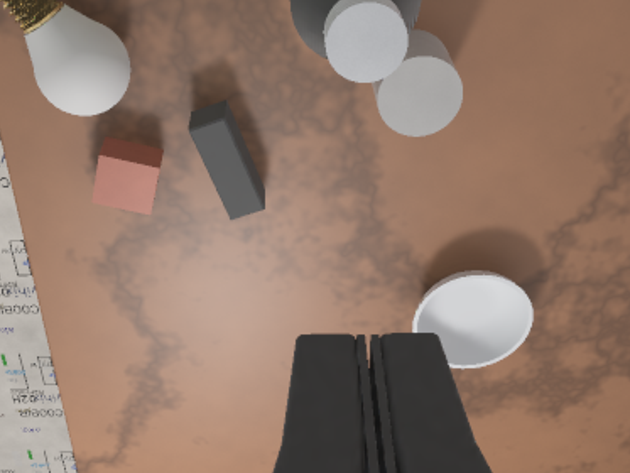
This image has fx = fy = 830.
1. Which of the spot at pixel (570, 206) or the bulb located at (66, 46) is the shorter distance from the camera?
The bulb located at (66, 46).
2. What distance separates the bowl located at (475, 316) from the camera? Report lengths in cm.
57.8 cm.
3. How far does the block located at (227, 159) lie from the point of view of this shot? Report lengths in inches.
18.9 in.
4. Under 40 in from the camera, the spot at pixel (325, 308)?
Yep.
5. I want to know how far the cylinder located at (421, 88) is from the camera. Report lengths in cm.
44.5 cm.
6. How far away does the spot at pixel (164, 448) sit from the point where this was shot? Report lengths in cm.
64.2 cm.
